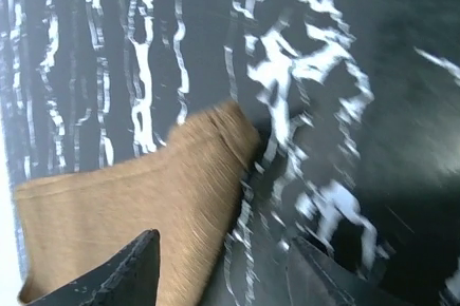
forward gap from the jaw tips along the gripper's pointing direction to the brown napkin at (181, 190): 3 cm
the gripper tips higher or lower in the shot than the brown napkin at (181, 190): lower
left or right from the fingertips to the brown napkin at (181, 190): left
